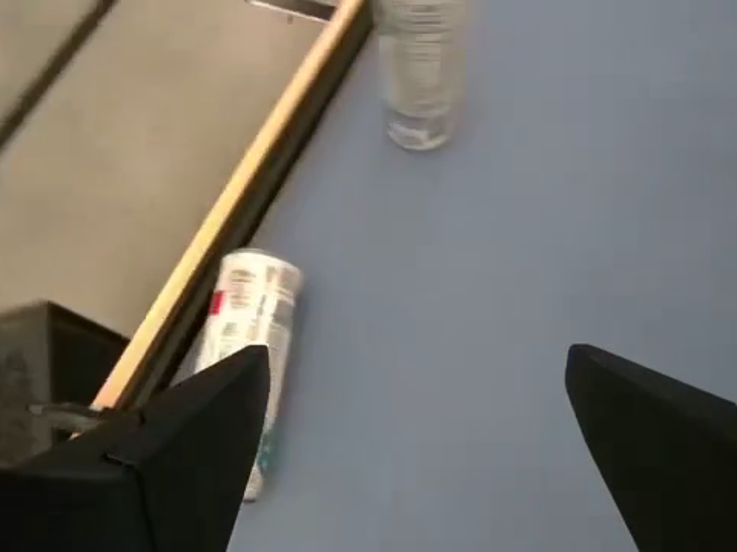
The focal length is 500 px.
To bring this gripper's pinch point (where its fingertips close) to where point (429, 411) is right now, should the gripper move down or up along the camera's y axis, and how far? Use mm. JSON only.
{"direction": "down", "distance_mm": 75}

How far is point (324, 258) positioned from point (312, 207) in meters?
0.048

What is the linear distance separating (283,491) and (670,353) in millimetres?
290

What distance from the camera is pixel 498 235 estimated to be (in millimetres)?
396

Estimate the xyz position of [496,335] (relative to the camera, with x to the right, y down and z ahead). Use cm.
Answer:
(9.4, 4.4, 36.5)

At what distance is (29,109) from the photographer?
1.566 meters

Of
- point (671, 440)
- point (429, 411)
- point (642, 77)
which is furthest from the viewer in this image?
point (642, 77)

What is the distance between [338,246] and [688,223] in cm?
28.1

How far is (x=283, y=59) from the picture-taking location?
5.085 ft

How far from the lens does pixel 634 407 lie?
0.081m

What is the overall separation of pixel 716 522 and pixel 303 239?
1.171 feet

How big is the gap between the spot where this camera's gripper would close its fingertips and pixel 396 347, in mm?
258

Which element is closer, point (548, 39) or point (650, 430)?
point (650, 430)

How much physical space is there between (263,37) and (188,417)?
174.2 cm

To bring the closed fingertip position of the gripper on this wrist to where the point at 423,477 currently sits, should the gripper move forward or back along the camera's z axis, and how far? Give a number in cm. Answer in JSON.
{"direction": "forward", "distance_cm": 22.2}

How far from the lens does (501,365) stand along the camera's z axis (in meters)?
0.356

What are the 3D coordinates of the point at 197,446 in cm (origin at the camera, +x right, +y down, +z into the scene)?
(-2.5, 2.5, 7.3)

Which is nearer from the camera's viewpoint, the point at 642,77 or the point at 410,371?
the point at 410,371

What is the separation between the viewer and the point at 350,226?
1.329 feet

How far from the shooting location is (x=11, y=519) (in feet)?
0.135

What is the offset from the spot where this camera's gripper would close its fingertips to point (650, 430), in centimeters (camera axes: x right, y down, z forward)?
(3.4, 0.4, -3.2)

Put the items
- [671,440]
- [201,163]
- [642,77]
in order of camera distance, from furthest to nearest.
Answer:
[201,163]
[642,77]
[671,440]

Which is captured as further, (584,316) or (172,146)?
(172,146)

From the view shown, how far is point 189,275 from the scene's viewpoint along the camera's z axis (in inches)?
14.36

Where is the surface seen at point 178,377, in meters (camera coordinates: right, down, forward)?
(-0.138, 0.074, 0.361)

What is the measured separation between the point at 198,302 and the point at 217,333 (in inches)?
2.63

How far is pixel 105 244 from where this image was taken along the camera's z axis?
137.1 cm
